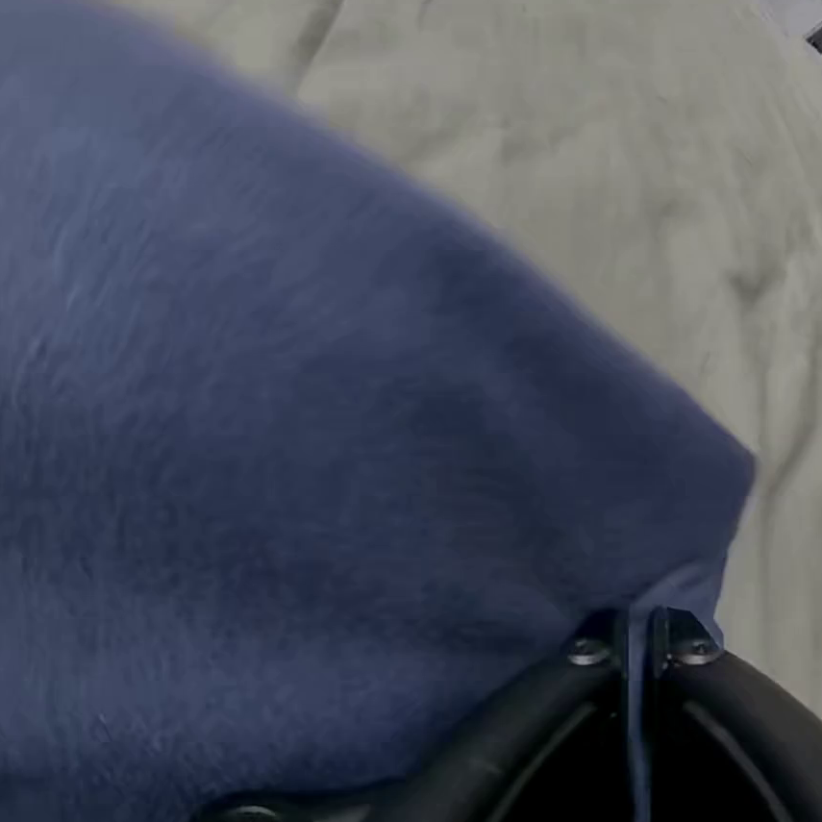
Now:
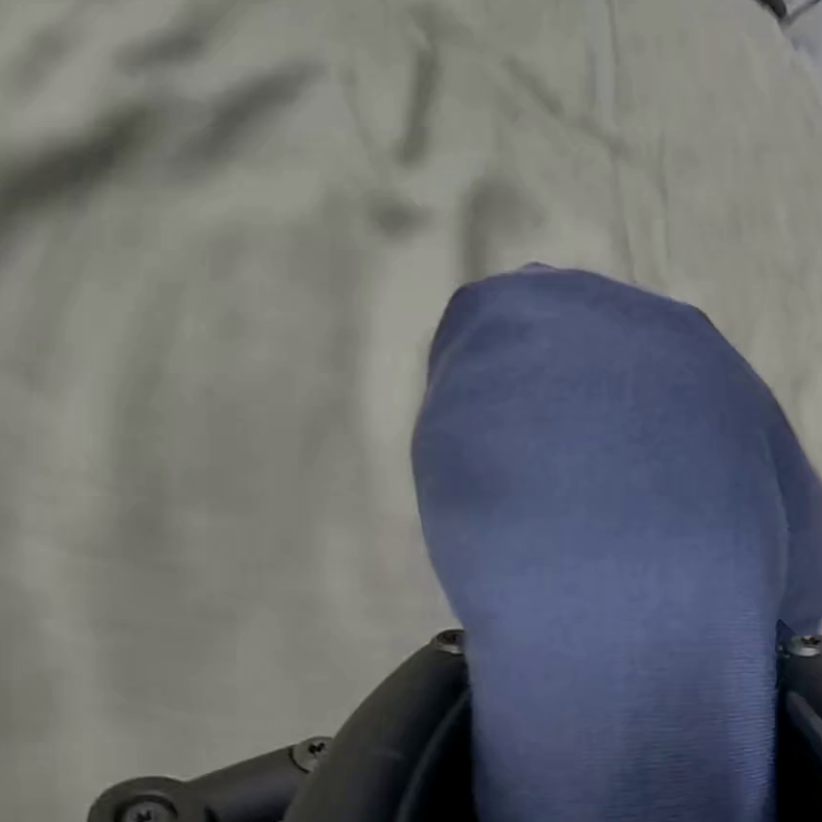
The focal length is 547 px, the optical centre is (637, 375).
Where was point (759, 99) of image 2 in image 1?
out of view
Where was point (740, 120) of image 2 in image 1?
out of view
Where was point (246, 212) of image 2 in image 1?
out of view
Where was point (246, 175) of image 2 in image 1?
out of view
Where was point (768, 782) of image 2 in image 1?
on the gripper
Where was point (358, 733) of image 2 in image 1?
on the gripper
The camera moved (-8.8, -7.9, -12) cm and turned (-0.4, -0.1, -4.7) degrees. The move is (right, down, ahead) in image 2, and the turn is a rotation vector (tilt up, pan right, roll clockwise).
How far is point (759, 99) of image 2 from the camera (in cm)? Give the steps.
Match in image 1: out of view, so can't triangulate
Depth by eye ≈ 54.4 cm
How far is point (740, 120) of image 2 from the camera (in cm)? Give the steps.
Match in image 1: out of view, so can't triangulate
Depth by eye ≈ 46.8 cm
